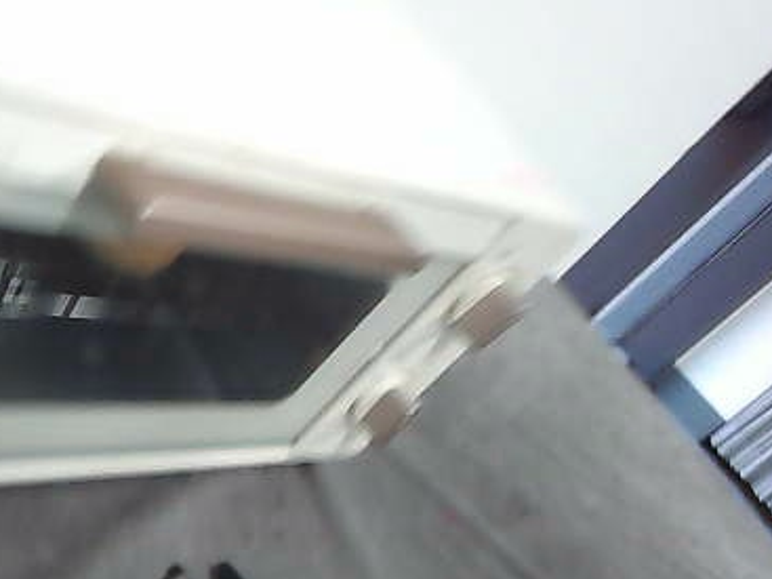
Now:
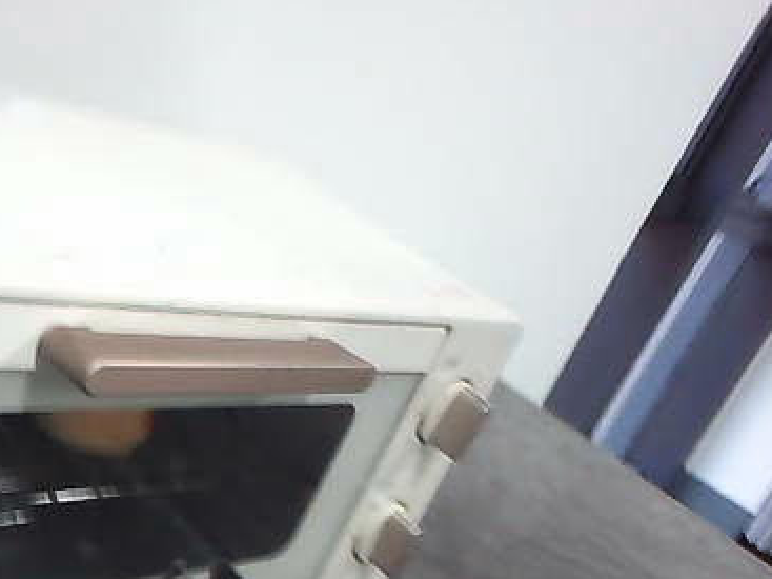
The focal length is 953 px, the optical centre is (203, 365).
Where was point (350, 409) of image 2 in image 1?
[384, 285]
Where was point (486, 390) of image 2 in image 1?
[527, 288]
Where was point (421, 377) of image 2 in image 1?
[467, 264]
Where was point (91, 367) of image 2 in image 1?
[140, 211]
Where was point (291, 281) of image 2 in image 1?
[363, 144]
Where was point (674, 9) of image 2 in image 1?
out of view
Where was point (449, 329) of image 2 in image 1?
[512, 222]
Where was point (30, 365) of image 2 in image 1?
[77, 193]
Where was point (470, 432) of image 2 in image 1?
[497, 328]
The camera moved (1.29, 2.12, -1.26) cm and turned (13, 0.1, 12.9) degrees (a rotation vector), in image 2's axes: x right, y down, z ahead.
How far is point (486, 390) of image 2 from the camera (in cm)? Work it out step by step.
Same point in image 1: (527, 288)
Lens distortion: small
With the camera's turn undone = (527, 288) rotated by (-13, -0.1, -12.9) degrees = (524, 433)
Parallax in y = 433 - 390 = 43 px
Pixels from centre = 433 - 365 = 68 px
Depth = (focal length * move down - pixels from centre * move ahead) / parallax = (953 * 2.12 - 68 * (-1.26)) / 43 = (2020.36 - (-85.68)) / 43 = 2106.04 / 43 = 49.0 cm
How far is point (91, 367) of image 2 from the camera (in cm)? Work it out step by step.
Same point in image 1: (140, 211)
Lens distortion: small
With the camera's turn undone = (140, 211) rotated by (-13, -0.1, -12.9) degrees = (131, 445)
Parallax in y = 445 - 367 = 78 px
Pixels from centre = 445 - 365 = 80 px
Depth = (focal length * move down - pixels from centre * move ahead) / parallax = (953 * 2.12 - 80 * (-1.26)) / 78 = (2020.36 - (-100.8)) / 78 = 2121.16 / 78 = 27.2 cm
